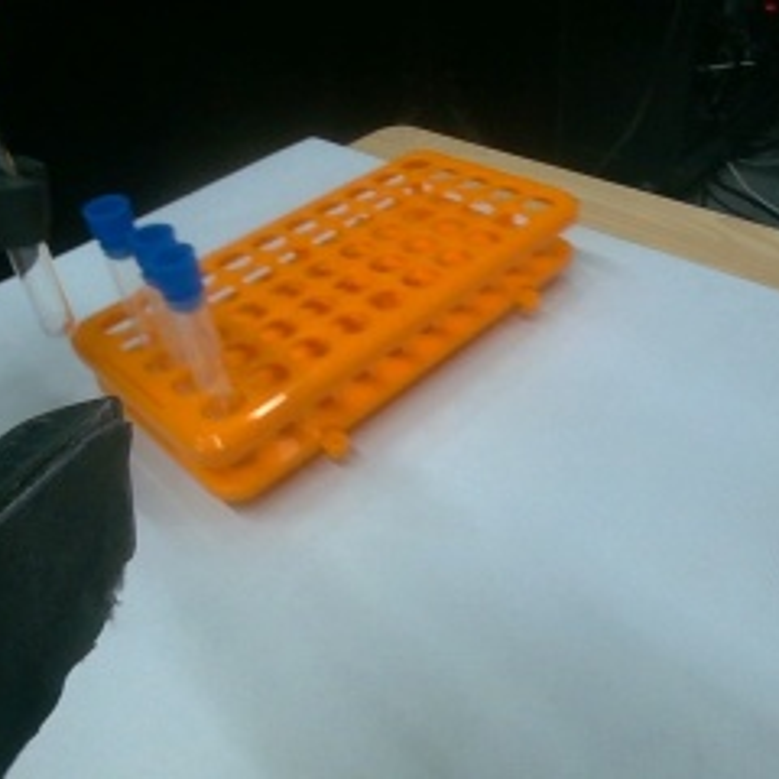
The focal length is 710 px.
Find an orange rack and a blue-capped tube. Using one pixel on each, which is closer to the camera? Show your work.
Orange rack: at (378, 277), depth ≈ 33.3 cm
Blue-capped tube: at (167, 261), depth ≈ 23.0 cm
Comparison: 23.0 < 33.3
Answer: blue-capped tube
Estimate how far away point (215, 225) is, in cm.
49.7
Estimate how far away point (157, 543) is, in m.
0.29
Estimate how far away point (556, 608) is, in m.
0.25
